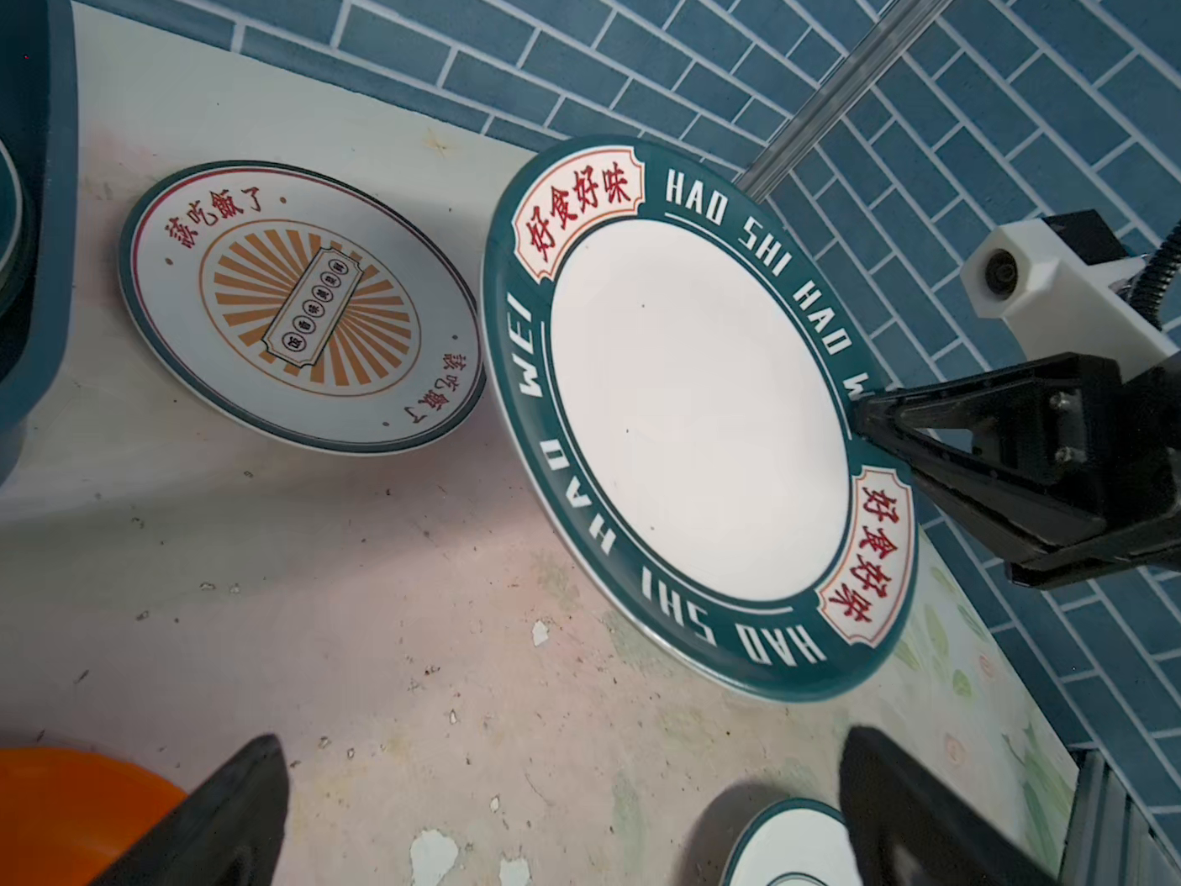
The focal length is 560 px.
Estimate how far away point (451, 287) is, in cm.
37.0
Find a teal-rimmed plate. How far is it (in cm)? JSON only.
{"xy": [681, 362], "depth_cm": 18.8}
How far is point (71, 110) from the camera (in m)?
0.201
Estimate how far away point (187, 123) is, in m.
0.328
